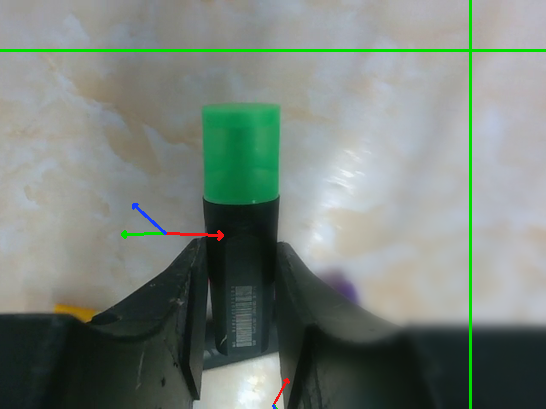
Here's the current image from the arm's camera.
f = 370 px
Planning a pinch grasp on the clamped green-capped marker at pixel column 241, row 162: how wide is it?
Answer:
2.5 centimeters
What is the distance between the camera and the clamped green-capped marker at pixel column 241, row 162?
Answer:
11.7 centimeters
